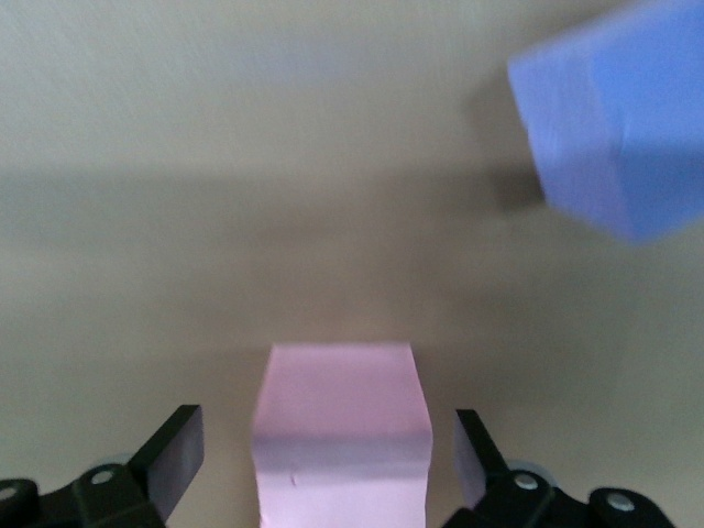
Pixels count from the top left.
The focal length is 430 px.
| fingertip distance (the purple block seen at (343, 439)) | 0.030 metres |
